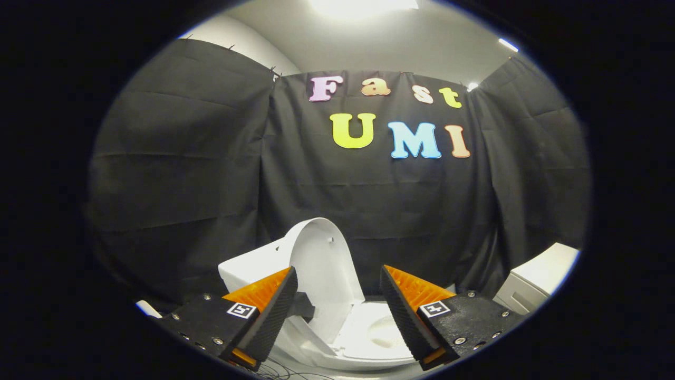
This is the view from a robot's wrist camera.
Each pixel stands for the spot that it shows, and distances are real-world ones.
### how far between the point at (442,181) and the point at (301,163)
~98.2 cm.

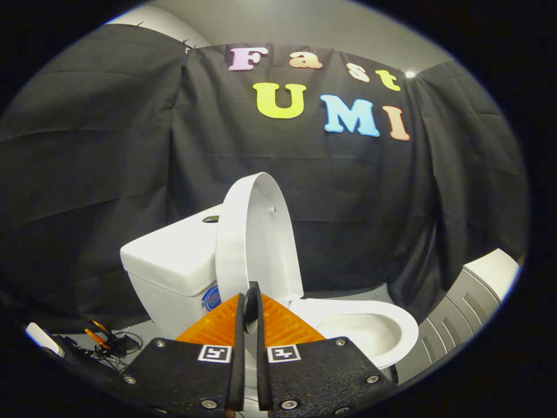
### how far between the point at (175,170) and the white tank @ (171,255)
~91.7 cm.

